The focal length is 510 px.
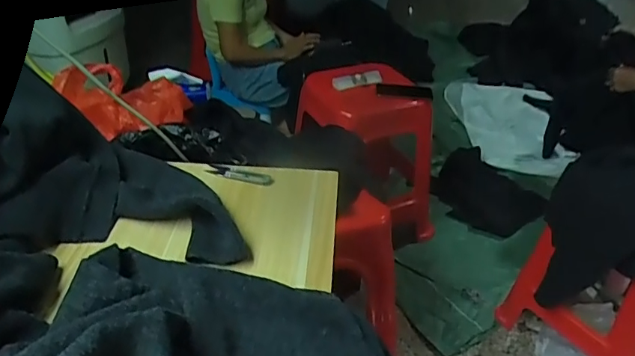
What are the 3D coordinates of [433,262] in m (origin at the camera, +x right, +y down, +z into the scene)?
(0.357, 0.262, 1.580)

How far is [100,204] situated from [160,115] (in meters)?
0.365

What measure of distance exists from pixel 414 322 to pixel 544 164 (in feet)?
3.139

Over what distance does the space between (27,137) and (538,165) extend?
5.951ft

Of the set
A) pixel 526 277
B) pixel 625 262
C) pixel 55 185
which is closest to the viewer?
pixel 55 185

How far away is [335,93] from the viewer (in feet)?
4.932

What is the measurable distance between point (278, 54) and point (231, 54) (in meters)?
0.185

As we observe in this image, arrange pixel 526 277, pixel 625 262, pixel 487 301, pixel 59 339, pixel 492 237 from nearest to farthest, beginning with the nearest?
pixel 59 339 → pixel 625 262 → pixel 526 277 → pixel 487 301 → pixel 492 237

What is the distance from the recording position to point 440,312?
4.625 feet

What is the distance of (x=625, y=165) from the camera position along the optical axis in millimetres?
1100

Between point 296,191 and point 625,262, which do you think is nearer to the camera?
point 296,191

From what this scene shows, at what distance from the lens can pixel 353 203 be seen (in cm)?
102.0

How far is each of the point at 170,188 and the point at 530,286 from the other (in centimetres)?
93.1

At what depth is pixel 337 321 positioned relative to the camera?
0.490m

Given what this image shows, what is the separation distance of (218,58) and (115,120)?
1162 millimetres

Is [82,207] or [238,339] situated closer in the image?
[238,339]

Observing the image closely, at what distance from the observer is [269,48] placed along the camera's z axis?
2.044 meters

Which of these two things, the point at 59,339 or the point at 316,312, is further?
the point at 316,312

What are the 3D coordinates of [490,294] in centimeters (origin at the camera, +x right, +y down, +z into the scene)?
(49.7, 33.6, 147.6)

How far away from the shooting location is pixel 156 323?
40.4 cm

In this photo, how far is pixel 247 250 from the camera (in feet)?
1.945

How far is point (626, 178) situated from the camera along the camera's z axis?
1.100 metres

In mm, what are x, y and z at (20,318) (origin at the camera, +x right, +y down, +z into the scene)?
(-281, 133, 484)
